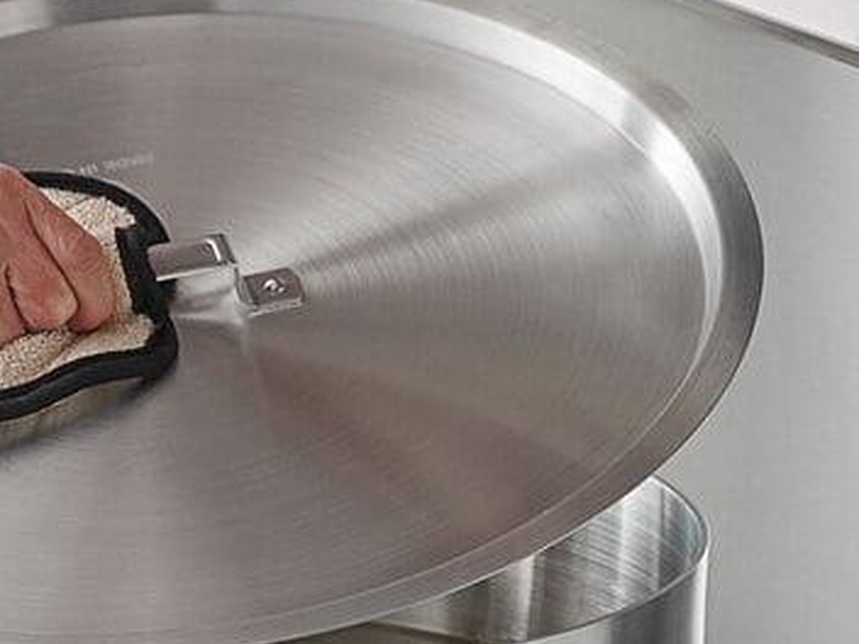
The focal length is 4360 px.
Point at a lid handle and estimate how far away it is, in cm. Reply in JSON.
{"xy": [225, 259], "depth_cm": 172.5}
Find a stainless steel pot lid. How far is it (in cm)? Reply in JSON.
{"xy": [272, 430], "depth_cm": 163.3}
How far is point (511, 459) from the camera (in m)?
1.603
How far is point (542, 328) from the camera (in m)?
1.658
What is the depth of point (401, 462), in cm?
161.0
